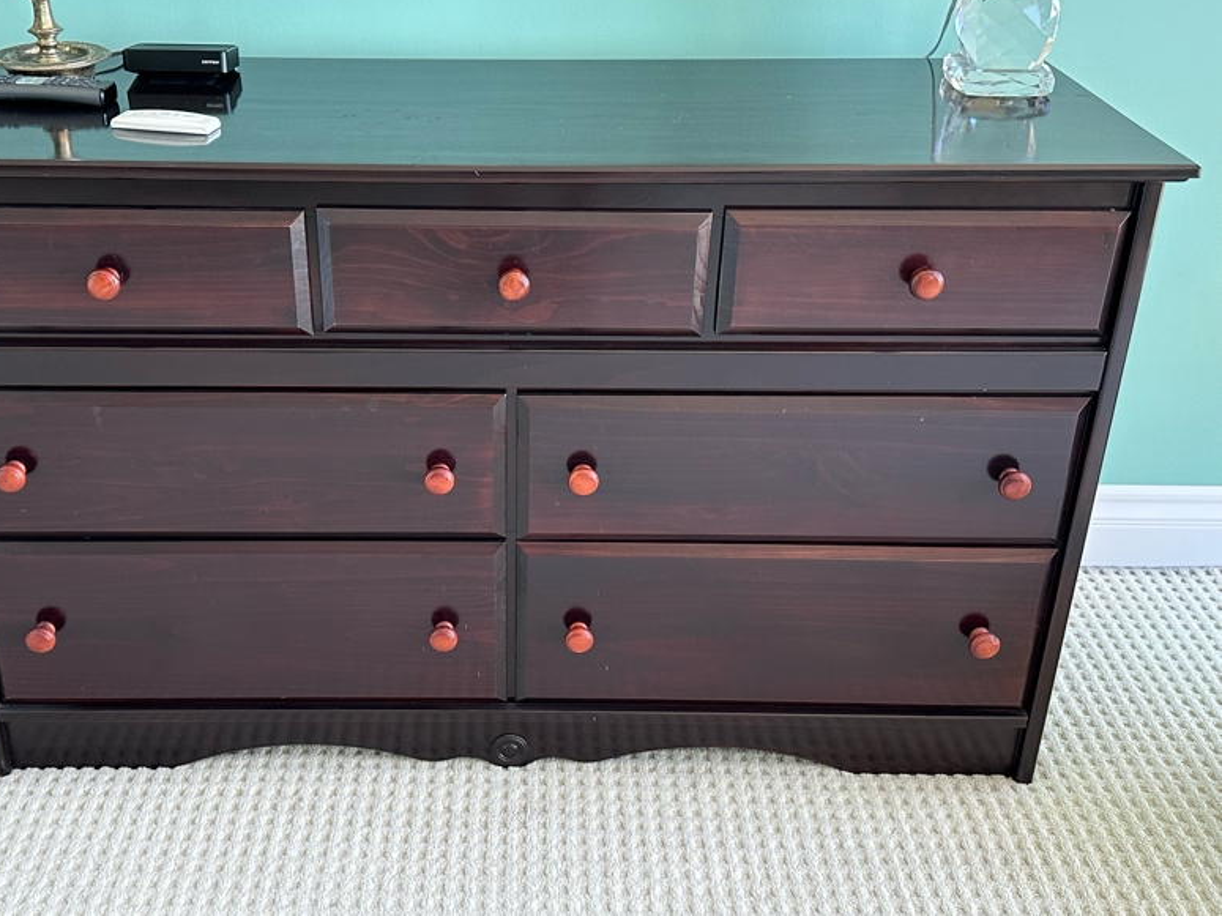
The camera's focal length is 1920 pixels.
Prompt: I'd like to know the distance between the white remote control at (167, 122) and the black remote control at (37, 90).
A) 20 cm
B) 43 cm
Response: A) 20 cm

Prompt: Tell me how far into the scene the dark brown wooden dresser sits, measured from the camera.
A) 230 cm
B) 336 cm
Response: A) 230 cm

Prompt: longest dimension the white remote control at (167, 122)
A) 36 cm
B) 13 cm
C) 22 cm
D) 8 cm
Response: B) 13 cm

